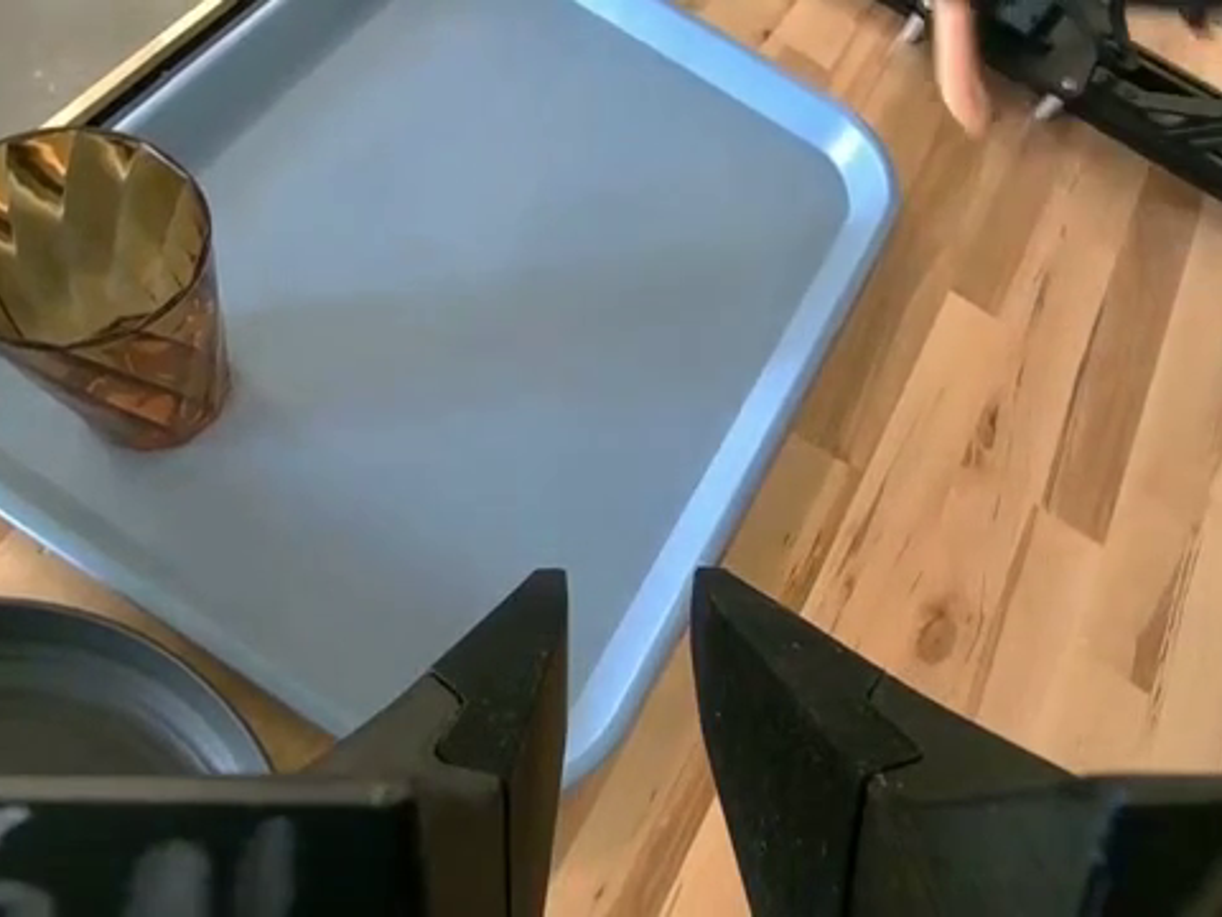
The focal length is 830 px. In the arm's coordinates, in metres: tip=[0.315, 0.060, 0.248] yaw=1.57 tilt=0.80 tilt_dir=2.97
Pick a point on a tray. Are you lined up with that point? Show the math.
Tray: at (553, 215)
Where the gripper would land if lowered straight down: (481, 775)
Gap right in the image ≈ 0.027 m
Gap up in the image ≈ 0.289 m
Image right, in the arm's axes = (cos(yaw), sin(yaw)) = (cos(1.57), sin(1.57)) = (0.001, 1.000)
Image up, in the arm's axes = (-sin(yaw), cos(yaw)) = (-1.000, 0.001)
Move = gap right × image right + gap up × image up = 0.027 × (0.001, 1.000) + 0.289 × (-1.000, 0.001) = (-0.289, 0.027) m
New position = tip + move = (0.315, 0.060) + (-0.289, 0.027) = (0.026, 0.087) m
Length of the move = √((-0.289)² + 0.027²) = 0.290 m
Lined up (within 0.02 m)? 0.290 ≥ 0.02, so no
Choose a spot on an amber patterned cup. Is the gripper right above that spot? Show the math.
Amber patterned cup: at (62, 243)
Where the gripper would land if lowered straight down: (481, 775)
Gap right in the image ≈ -0.173 m
Gap up in the image ≈ 0.180 m
Image right, in the arm's axes = (cos(yaw), sin(yaw)) = (cos(1.57), sin(1.57)) = (0.001, 1.000)
Image up, in the arm's axes = (-sin(yaw), cos(yaw)) = (-1.000, 0.001)
Move = gap right × image right + gap up × image up = -0.173 × (0.001, 1.000) + 0.180 × (-1.000, 0.001) = (-0.180, -0.173) m
New position = tip + move = (0.315, 0.060) + (-0.180, -0.173) = (0.135, -0.113) m
Length of the move = √((-0.180)² + (-0.173)²) = 0.250 m
Lined up (within 0.02 m)? 0.250 ≥ 0.02, so no
